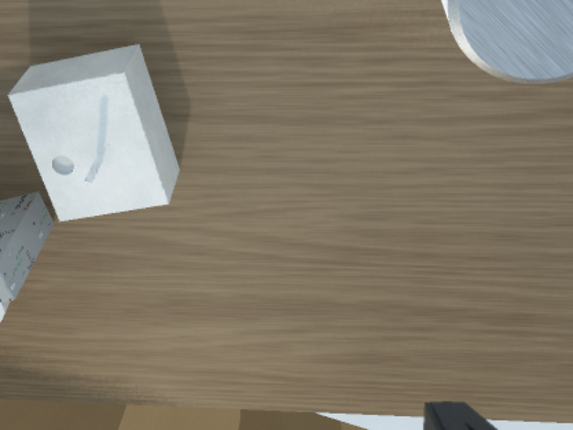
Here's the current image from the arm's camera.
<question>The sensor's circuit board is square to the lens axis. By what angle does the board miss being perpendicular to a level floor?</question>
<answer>56 degrees</answer>
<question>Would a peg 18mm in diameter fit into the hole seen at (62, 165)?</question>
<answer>no</answer>
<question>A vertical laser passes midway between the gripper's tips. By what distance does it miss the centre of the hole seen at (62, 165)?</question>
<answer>188mm</answer>
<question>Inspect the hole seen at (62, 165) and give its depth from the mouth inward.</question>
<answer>4mm</answer>
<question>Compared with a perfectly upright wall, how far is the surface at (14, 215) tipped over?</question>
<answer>0 degrees</answer>
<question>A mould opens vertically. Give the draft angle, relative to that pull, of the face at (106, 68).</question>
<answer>0 degrees</answer>
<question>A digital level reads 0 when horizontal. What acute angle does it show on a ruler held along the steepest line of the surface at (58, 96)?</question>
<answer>0 degrees</answer>
